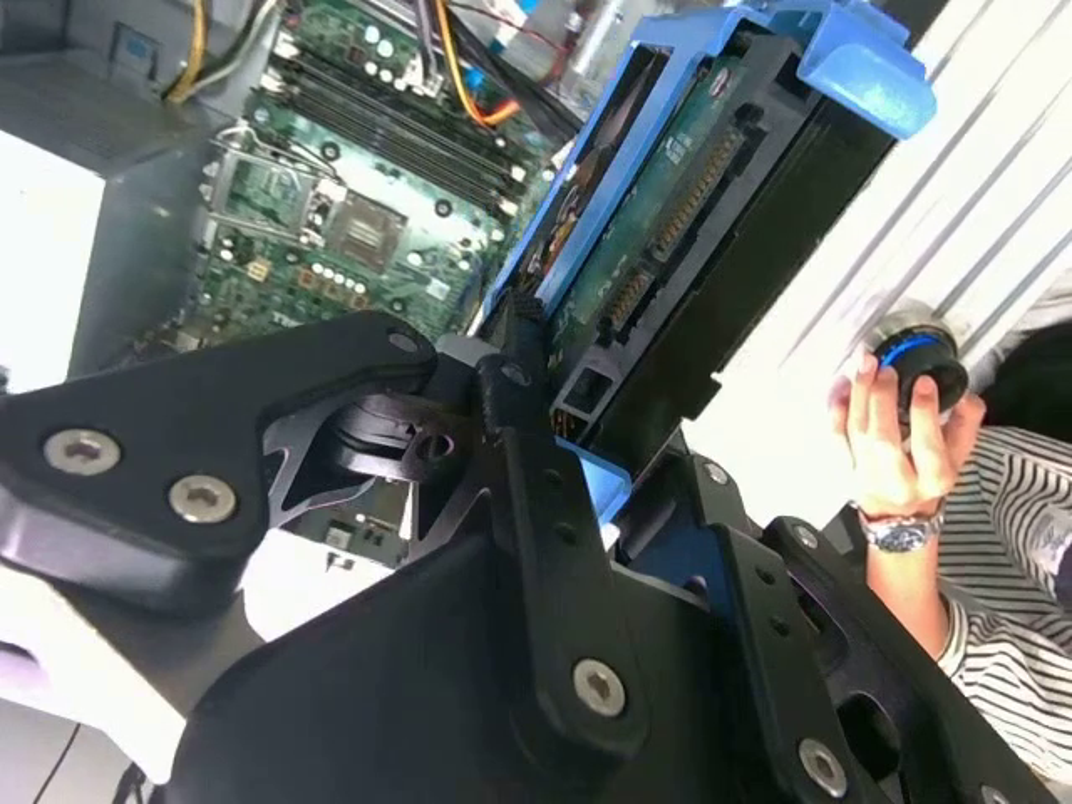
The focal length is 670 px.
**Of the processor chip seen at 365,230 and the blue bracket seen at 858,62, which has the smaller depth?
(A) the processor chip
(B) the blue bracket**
(B)

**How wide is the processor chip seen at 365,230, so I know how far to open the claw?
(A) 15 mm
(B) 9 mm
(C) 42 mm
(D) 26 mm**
(C)

